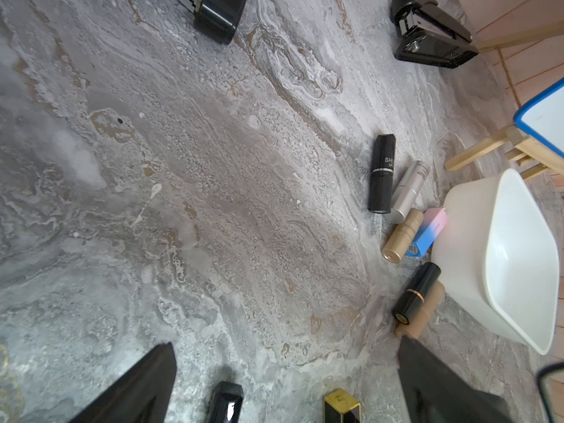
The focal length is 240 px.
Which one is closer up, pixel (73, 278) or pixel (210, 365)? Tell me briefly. Pixel (73, 278), I think.
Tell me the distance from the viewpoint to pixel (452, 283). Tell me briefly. About 26.7 cm.
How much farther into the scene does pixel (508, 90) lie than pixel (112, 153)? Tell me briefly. Just about 30.8 cm.
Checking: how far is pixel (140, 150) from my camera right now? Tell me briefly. Roughly 14.6 cm from the viewpoint.
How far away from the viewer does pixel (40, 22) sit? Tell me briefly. Around 12.7 cm.
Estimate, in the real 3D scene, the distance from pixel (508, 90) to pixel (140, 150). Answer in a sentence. It comes to 62.4 cm.
